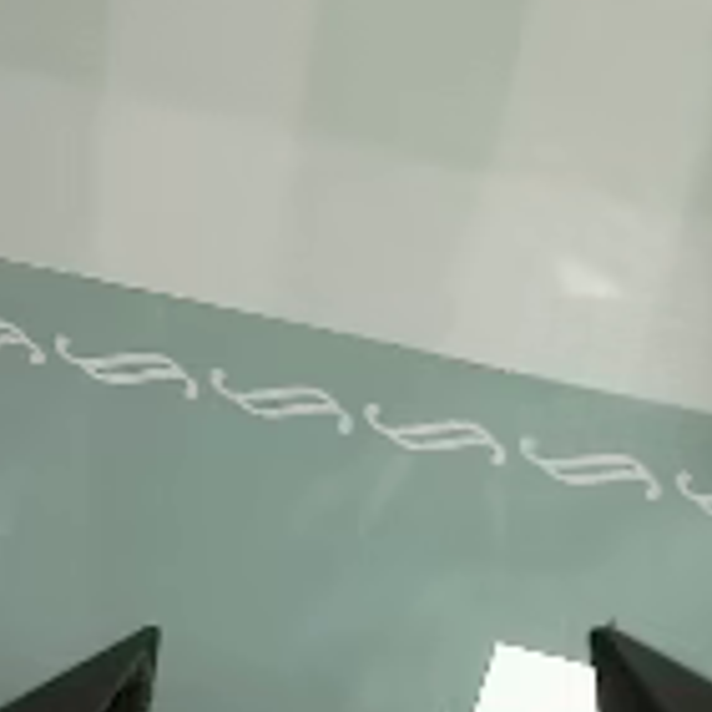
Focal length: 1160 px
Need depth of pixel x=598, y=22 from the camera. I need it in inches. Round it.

around 9 in

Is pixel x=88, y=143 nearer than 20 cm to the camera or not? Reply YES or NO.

NO

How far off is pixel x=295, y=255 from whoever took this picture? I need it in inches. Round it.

around 10 in

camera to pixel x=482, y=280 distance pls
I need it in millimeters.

around 257 mm

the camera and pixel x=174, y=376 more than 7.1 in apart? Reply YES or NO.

YES

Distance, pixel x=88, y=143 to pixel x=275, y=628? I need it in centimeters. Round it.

around 13 cm

